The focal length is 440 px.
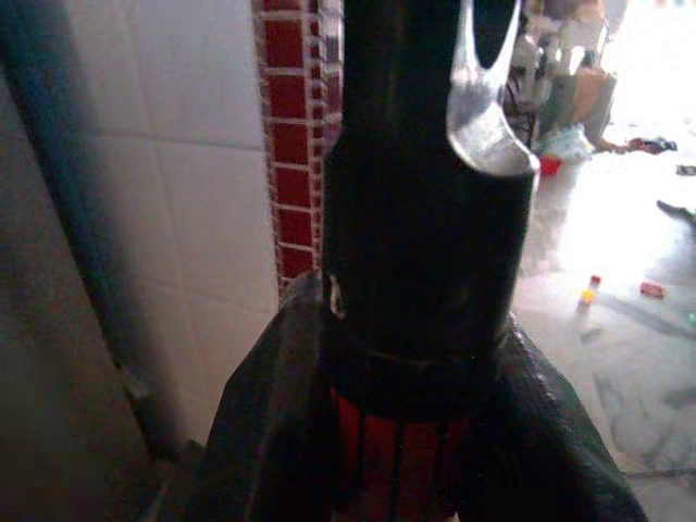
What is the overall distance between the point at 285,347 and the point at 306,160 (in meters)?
0.42

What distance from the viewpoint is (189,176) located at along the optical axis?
1.842ft

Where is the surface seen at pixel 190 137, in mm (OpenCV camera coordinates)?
(-190, -148, 529)

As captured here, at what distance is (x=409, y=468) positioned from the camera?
62 mm

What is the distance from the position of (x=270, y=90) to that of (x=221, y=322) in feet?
1.20

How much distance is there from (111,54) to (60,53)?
0.09 meters

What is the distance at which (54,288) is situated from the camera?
1.929ft

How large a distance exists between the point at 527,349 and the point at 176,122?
0.55 metres

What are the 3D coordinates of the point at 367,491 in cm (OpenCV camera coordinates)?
(0.2, 3.4, 6.5)

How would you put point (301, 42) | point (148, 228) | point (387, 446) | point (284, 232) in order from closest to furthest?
point (387, 446), point (301, 42), point (284, 232), point (148, 228)

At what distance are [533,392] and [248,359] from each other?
42 millimetres

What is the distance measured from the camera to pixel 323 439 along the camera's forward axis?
0.197 feet

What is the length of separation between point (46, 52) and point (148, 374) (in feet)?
1.82

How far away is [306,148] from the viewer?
18.23 inches

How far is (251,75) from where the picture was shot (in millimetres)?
453

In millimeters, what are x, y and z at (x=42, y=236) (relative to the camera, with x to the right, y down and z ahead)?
(-390, -31, 562)

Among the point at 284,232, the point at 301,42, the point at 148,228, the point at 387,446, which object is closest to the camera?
the point at 387,446

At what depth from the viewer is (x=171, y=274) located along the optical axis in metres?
0.67

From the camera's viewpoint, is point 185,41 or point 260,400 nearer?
point 260,400

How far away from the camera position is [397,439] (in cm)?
5.9

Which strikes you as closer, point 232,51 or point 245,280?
point 232,51

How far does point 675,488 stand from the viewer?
900mm
